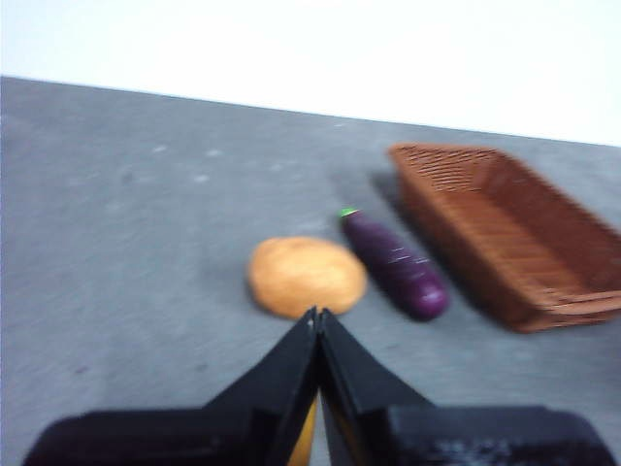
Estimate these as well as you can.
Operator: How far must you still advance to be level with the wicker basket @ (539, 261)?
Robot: About 12.9 inches along the axis.
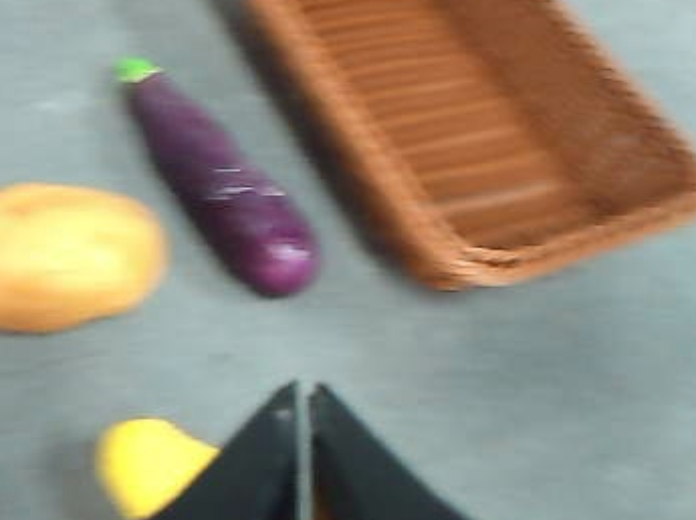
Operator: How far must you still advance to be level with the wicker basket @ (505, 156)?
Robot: About 16.0 inches along the axis.
